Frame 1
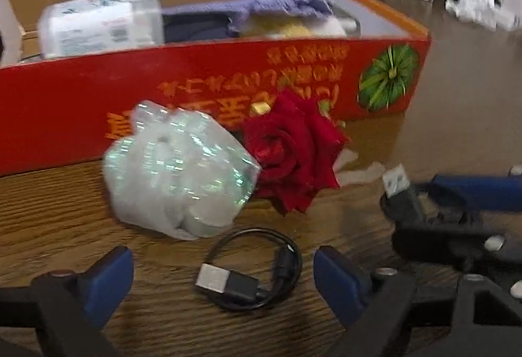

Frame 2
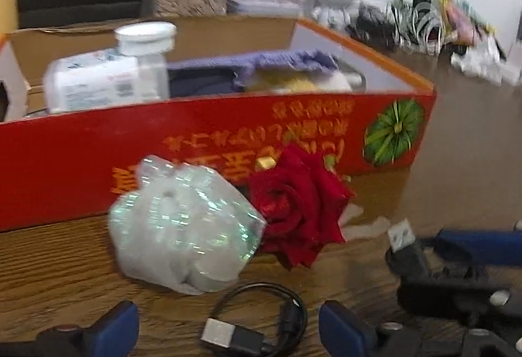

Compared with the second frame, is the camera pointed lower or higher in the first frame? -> Lower
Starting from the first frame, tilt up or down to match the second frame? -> Up
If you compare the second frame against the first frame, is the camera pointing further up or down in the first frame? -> Down
